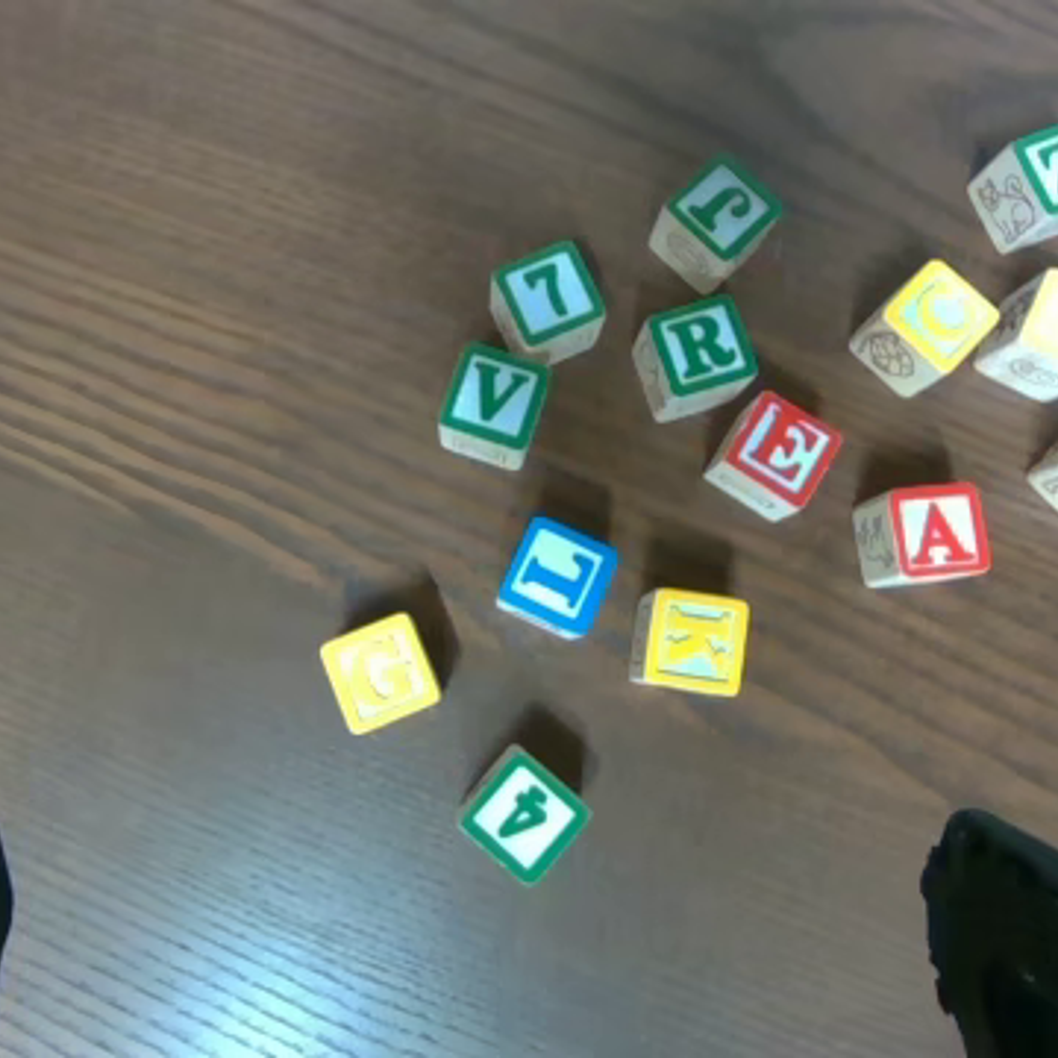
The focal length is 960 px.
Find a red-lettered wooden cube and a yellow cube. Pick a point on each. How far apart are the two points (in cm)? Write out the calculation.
Red-lettered wooden cube: at (783, 445), depth ~ 30.8 cm
Yellow cube: at (383, 680), depth ~ 29.7 cm
Difference in the image plane ~ 14.8 cm
Depth difference = 30.8 - 29.7 = 1.1 cm
Distance = sqrt(difference in the image plane**2 + depth difference**2) = sqrt(14.8**2 + 1.1**2) = 14.8 cm
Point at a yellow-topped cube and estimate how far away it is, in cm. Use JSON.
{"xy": [1050, 348], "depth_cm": 31.3}
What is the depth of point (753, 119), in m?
0.359
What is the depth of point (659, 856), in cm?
31.7
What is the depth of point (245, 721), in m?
0.325
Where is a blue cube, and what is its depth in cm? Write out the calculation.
Location: (553, 589)
Edges: (538, 623), (580, 532)
Apparent size = sqrt((580 - 538)**2 + (623 - 532)**2) = 100 px
True size ~ 3.2 cm
Distance = focal length * true size / apparent size = 960 * 3.2 / 100 = 30.7 cm
